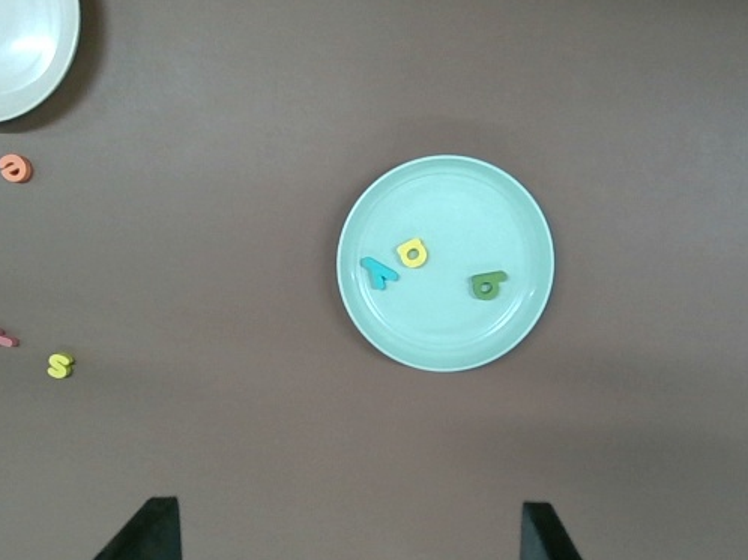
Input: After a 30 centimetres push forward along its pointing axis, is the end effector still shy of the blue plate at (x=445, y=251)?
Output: yes
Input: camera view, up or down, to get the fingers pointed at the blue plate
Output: up
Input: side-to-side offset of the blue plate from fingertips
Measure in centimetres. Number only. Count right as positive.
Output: 6.3
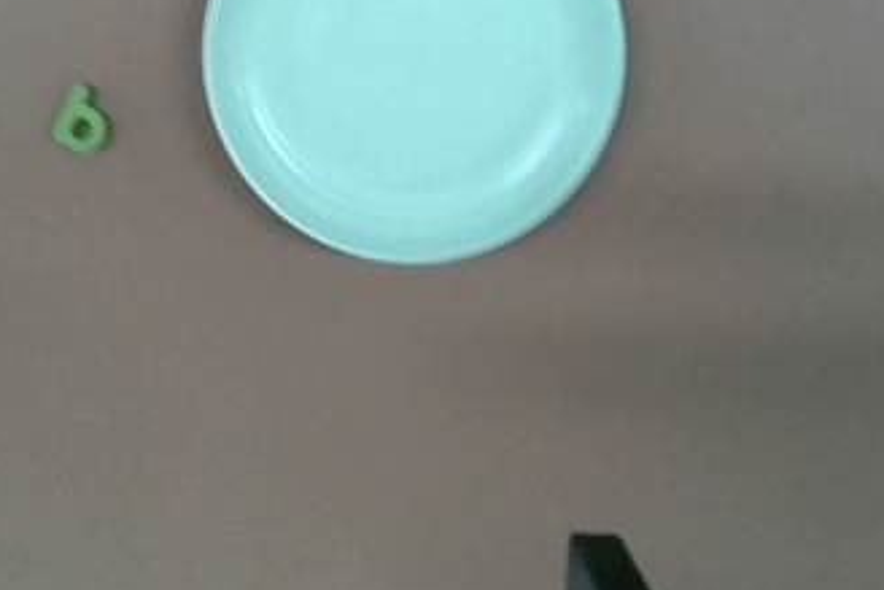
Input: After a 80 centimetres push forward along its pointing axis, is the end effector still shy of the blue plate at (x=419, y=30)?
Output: no
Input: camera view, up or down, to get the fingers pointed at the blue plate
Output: up
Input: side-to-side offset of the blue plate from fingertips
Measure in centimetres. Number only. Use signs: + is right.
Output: 5.4
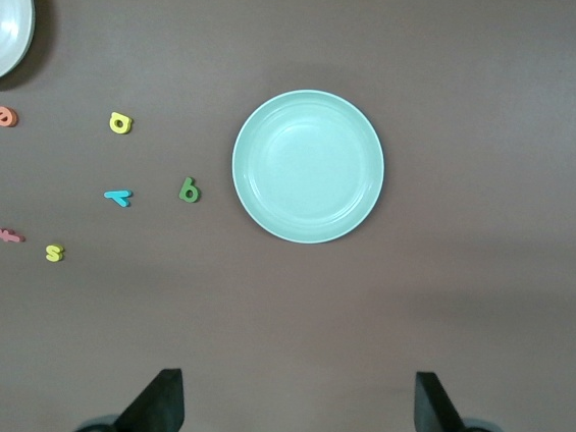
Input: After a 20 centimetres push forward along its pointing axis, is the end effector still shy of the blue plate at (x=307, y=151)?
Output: yes
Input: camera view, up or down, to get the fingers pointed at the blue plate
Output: up
